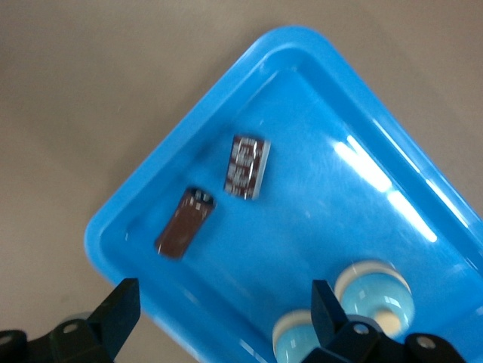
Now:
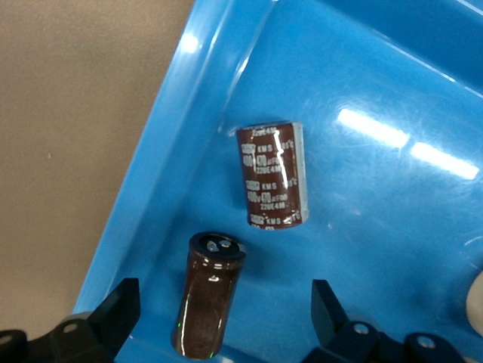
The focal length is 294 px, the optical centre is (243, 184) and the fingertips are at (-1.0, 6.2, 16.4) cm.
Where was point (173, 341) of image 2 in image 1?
[156, 242]
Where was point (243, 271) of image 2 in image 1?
[210, 216]
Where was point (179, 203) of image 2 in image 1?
[184, 168]
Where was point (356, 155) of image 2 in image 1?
[298, 173]
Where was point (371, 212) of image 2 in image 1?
[297, 209]
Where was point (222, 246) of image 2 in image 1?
[203, 198]
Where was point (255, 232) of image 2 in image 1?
[225, 198]
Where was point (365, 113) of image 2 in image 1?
[311, 151]
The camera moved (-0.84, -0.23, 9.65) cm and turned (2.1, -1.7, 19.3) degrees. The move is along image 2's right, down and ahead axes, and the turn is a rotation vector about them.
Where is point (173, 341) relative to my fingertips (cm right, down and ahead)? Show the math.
In image 1: (156, 242)
Lens distortion: small
With the camera's turn undone = (156, 242) rotated by (-2.1, 1.7, -19.3) degrees = (190, 277)
Disparity in y = 277 − 341 = -64 px
Pixels from centre = 277 − 184 = 93 px
Depth = (focal length × move down − pixels from centre × move ahead) ÷ disparity = (294 × (-0.23) − 93 × 9.65) ÷ (-64) = (-67.62 − 897.45) ÷ (-64) = -965.07 ÷ (-64) = 15.1 cm
Right of the camera = (x − centre x) × depth ÷ focal length = (173 − 243) × 15.1 ÷ 294 = -3.6 cm
Down from the camera = (y − centre y) × depth ÷ focal length = (341 − 184) × 15.1 ÷ 294 = 8.1 cm
From the fingertips = (right, down, depth) − fingertips = (-3.6, 8.1, 15.1) − (-1.0, 6.2, 16.4) = (-2.6, 1.9, -1.3) cm
Would the fingertips close on that exact spot? maybe
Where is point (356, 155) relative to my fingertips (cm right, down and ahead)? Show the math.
In image 1: (298, 173)
Lens distortion: small
With the camera's turn undone = (298, 173) rotated by (-2.1, 1.7, -19.3) degrees = (302, 164)
Disparity in x = 302 − 356 = -54 px
Pixels from centre = 302 − 243 = 59 px
Depth = (focal length × move right − pixels from centre × move ahead) ÷ disparity = (294 × (-0.84) − 59 × 9.65) ÷ (-54) = (-246.96 − 569.35) ÷ (-54) = -816.31 ÷ (-54) = 15.1 cm
Right of the camera = (x − centre x) × depth ÷ focal length = (356 − 243) × 15.1 ÷ 294 = 5.8 cm
Down from the camera = (y − centre y) × depth ÷ focal length = (155 − 184) × 15.1 ÷ 294 = -1.5 cm
From the fingertips = (right, down, depth) − fingertips = (5.8, -1.5, 15.1) − (-1.0, 6.2, 16.4) = (6.8, -7.7, -1.3) cm
Would the fingertips close on that exact spot? no
